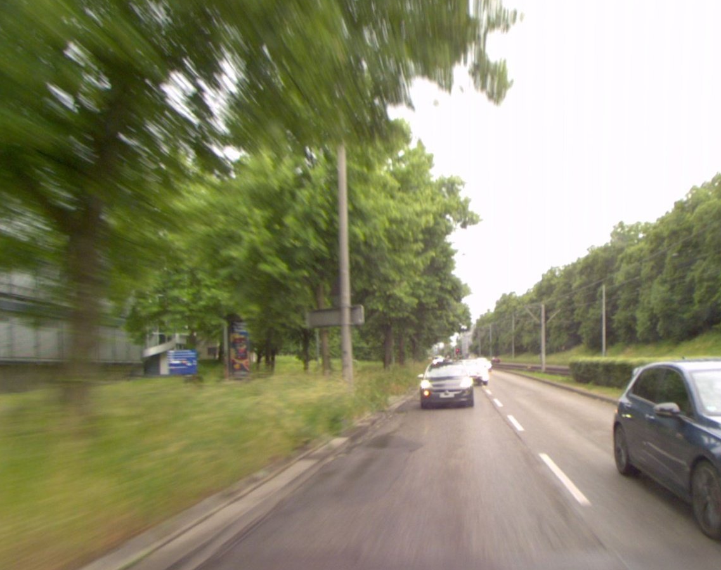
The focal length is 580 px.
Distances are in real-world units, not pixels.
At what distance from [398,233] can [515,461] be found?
35.0ft

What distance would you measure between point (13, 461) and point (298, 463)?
3.63m

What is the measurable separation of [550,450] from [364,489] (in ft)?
10.9

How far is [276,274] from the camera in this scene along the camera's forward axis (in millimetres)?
15033

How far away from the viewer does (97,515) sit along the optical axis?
393 cm

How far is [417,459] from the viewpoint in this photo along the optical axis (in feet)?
30.3

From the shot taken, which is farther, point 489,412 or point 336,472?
point 489,412

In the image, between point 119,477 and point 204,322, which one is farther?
point 204,322

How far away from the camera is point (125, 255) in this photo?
8572 mm

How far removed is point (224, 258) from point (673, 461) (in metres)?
13.0

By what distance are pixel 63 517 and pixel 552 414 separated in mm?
11908

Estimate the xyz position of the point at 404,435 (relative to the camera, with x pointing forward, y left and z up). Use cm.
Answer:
(1255, -104, -334)

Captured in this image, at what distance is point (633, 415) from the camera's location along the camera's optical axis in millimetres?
6187

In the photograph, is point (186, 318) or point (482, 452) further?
point (186, 318)

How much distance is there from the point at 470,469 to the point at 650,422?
122 inches

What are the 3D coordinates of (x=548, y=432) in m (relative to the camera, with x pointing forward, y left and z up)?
(10.62, -3.72, -2.88)

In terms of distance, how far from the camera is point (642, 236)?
74412mm

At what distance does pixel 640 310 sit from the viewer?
63.1 meters

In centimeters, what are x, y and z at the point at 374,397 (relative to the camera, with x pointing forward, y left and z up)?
(1652, -50, -327)

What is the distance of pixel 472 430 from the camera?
41.0 feet

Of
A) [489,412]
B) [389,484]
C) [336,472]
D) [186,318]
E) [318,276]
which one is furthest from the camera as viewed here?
[186,318]

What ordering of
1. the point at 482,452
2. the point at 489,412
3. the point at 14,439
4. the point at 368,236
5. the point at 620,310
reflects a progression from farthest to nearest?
the point at 620,310 > the point at 368,236 > the point at 489,412 > the point at 482,452 > the point at 14,439

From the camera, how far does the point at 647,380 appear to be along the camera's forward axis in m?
6.21
